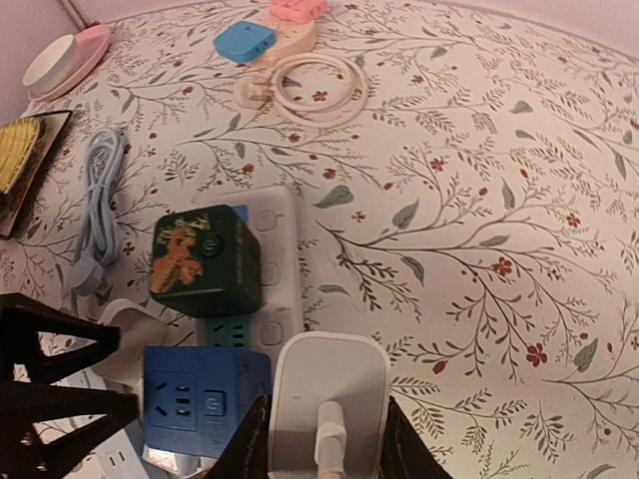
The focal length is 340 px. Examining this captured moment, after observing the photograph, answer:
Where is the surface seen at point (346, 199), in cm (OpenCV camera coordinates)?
(2.2, -3.2, 28.4)

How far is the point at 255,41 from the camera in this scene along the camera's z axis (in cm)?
32.5

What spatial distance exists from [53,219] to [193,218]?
29.0 centimetres

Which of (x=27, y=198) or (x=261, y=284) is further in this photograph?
(x=27, y=198)

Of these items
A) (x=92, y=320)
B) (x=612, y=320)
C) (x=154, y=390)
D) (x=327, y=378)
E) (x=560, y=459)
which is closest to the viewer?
(x=327, y=378)

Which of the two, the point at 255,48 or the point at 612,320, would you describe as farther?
the point at 255,48

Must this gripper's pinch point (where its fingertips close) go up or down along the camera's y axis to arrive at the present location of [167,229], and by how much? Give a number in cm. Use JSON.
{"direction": "up", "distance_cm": 5.7}

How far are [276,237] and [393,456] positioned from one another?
190mm

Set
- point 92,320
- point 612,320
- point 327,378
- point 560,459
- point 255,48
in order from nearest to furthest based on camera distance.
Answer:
point 327,378
point 560,459
point 612,320
point 92,320
point 255,48

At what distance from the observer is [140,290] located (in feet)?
0.91

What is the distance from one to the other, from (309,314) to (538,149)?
0.874 ft

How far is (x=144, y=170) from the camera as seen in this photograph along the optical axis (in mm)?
332

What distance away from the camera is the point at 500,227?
0.840ft

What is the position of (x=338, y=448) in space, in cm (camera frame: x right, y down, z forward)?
(0.4, 4.6, 6.4)

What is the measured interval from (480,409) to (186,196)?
1.025ft

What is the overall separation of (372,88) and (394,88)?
2.3 cm

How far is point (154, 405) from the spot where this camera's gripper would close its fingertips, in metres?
0.12

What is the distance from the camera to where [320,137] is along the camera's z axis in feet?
1.03

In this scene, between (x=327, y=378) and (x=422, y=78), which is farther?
(x=422, y=78)

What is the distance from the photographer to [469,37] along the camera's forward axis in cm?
35.3

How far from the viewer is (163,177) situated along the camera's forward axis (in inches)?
12.75

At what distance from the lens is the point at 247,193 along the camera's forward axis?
0.29 meters

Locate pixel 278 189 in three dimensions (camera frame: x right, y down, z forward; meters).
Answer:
(-0.033, -0.038, 0.262)

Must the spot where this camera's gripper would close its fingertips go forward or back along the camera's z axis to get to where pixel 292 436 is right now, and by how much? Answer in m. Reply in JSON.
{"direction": "back", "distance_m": 0.018}

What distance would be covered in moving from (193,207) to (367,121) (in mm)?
185

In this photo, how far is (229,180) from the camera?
30.9cm

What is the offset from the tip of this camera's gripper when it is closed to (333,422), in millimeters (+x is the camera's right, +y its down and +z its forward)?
(1, -11, -25)
